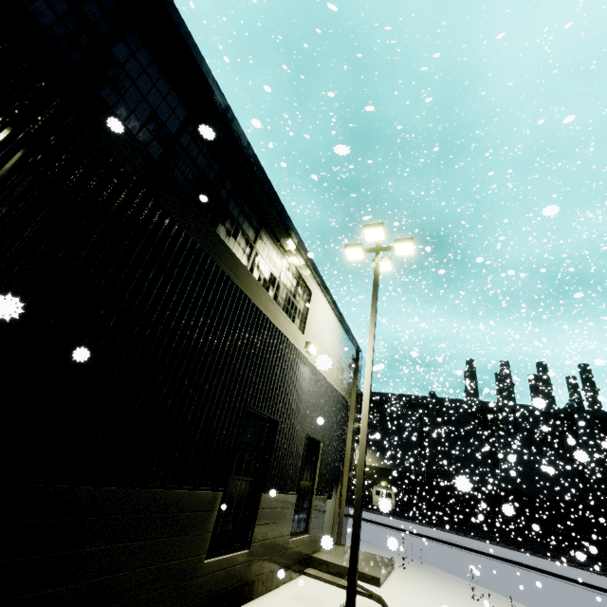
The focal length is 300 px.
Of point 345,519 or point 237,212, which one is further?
point 345,519

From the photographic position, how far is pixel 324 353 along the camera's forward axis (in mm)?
10508

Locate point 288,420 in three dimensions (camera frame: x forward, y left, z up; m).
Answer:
(7.86, 0.38, -3.03)

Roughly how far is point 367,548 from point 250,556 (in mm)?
9025

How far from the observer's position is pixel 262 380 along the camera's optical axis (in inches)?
265

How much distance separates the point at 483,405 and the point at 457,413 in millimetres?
3632

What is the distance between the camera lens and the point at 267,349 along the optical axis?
23.0ft

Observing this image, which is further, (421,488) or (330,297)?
(421,488)

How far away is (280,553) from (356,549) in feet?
6.03

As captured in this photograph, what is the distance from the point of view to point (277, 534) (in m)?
7.14

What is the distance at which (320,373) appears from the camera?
10031 mm

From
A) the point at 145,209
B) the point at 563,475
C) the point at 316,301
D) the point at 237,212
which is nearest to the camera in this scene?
the point at 145,209

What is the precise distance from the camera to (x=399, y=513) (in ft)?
115

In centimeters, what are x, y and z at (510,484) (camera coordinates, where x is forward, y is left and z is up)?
(3819, -2607, -2273)

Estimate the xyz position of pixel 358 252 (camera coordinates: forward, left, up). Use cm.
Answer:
(1130, -203, 189)

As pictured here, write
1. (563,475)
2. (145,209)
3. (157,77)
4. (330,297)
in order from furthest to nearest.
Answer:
(563,475)
(330,297)
(157,77)
(145,209)

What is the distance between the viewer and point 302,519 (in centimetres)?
877

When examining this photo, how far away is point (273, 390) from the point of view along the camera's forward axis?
23.6ft

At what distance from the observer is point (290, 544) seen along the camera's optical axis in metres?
7.75

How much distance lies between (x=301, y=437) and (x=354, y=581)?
3200 millimetres

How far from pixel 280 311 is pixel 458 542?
77.7 ft

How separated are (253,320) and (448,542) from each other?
2356 cm

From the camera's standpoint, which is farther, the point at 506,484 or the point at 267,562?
the point at 506,484
